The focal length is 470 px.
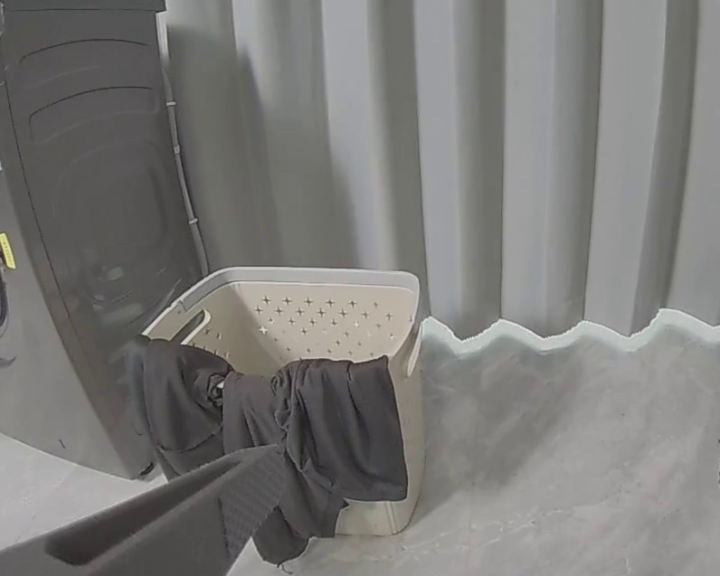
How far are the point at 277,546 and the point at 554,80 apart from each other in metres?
0.93

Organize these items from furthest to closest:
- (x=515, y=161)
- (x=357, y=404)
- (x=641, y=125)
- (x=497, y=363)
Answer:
(x=497, y=363) > (x=515, y=161) > (x=641, y=125) > (x=357, y=404)

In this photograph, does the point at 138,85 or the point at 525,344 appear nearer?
the point at 138,85

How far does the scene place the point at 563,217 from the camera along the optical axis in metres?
0.93

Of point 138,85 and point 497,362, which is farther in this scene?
point 497,362

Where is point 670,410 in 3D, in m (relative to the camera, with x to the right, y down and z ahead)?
(0.612, 0.273, 0.816)

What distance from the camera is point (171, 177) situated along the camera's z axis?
959mm

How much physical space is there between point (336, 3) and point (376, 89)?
21.3cm

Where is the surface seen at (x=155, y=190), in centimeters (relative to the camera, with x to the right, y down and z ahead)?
(-40.9, -17.9, 91.7)

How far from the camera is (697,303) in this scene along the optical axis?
0.97 meters

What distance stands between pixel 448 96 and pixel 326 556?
855 millimetres

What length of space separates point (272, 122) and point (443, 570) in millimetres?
907

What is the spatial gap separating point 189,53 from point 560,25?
804mm

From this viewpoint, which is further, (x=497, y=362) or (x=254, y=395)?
(x=497, y=362)

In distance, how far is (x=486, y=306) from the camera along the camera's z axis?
111.8 centimetres

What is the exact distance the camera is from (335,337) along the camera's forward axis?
854 millimetres

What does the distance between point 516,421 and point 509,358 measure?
21.4cm

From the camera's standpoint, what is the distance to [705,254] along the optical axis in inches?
35.50

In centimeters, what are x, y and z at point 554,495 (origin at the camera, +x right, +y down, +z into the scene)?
(30.9, 36.3, 73.1)

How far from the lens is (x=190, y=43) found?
97.8 centimetres

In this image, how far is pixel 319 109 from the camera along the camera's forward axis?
103.9 cm

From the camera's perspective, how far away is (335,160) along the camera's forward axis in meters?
1.09

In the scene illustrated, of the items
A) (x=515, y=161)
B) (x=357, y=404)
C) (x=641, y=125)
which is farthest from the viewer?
(x=515, y=161)
